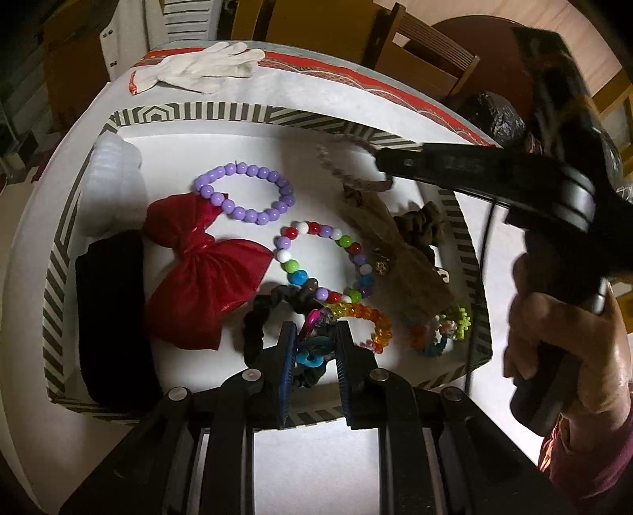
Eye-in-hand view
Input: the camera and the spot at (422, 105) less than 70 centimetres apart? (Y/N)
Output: Y
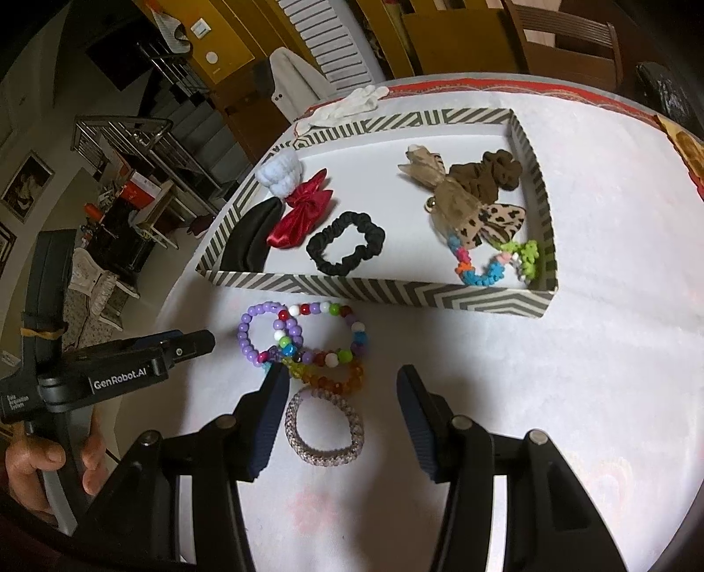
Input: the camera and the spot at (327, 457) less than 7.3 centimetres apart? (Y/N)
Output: N
